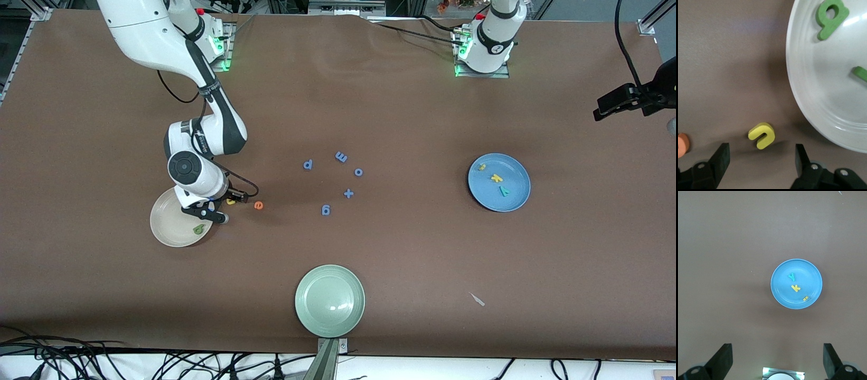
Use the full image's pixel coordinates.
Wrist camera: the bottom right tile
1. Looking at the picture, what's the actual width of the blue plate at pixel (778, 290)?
19.9 centimetres
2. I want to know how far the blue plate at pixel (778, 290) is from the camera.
61.4 centimetres
